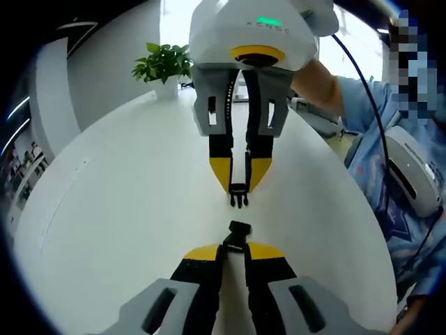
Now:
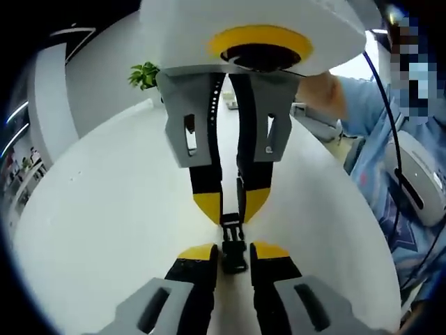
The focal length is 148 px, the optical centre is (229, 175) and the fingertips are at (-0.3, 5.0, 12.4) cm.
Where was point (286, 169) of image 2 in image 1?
[287, 152]
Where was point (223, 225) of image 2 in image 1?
[231, 192]
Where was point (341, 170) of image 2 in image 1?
[337, 158]
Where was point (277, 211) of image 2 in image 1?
[278, 186]
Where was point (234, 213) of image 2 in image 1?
[241, 184]
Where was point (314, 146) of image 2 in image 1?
[312, 136]
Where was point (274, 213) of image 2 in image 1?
[276, 188]
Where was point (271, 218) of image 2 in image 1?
[273, 191]
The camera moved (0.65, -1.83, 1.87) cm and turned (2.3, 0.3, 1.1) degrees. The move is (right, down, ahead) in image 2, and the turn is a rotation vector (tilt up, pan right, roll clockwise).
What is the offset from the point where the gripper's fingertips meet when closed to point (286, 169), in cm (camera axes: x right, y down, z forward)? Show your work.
Same point in image 1: (287, 152)
Lens distortion: small
Corrected for the turn = (287, 152) rotated by (-2.3, -0.3, -1.1) degrees = (285, 157)
Parallax in y = 157 - 169 = -12 px
Pixels from centre = 157 - 175 = -18 px
Depth = (focal length * move down - pixels from centre * move ahead) / parallax = (148 * (-1.83) - (-18) * 1.87) / (-12) = (-270.84 - (-33.66)) / (-12) = -237.18 / (-12) = 19.8 cm
Right of the camera: about 8.0 cm
Down from the camera: about -0.9 cm
From the fingertips = (right, down, depth) - fingertips = (8.0, -0.9, 19.8) - (-0.3, 5.0, 12.4) = (8.3, -5.9, 7.4) cm
Between the fingers? no
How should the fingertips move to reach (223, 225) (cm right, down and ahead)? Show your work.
Same point in image 1: (231, 192)
Lens distortion: too large to triangulate
Depth: about 13.3 cm
Right of the camera: about -0.6 cm
Down from the camera: about 4.7 cm
From the fingertips = (right, down, depth) - fingertips = (-0.6, 4.7, 13.3) - (-0.3, 5.0, 12.4) = (-0.3, -0.3, 0.9) cm
Between the fingers? maybe
